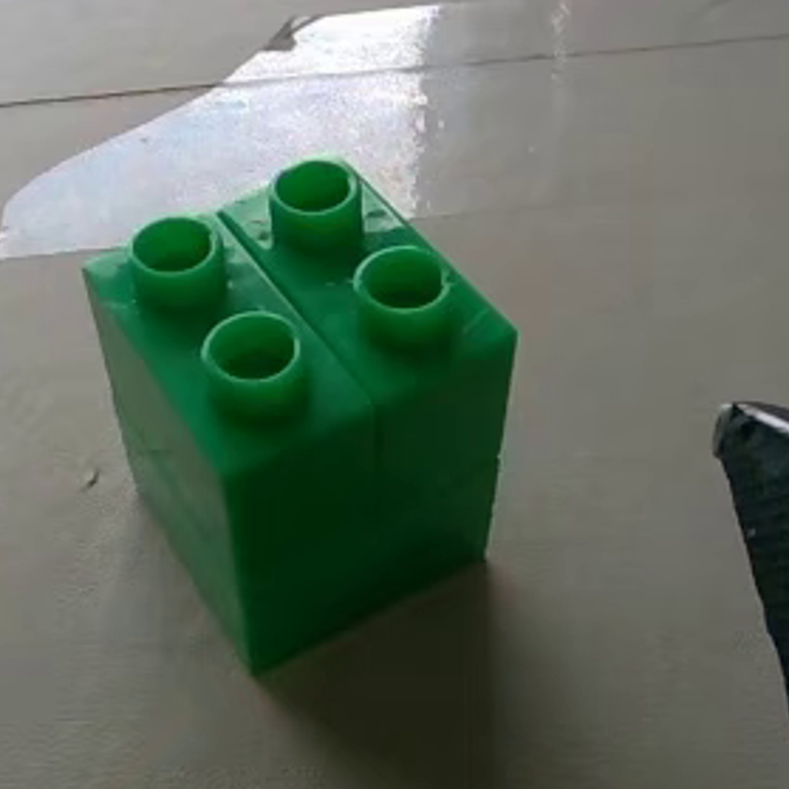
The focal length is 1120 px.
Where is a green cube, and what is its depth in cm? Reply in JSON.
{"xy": [306, 369], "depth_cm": 10.6}
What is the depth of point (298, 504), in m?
0.111
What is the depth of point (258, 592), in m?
0.118
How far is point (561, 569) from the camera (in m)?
0.133
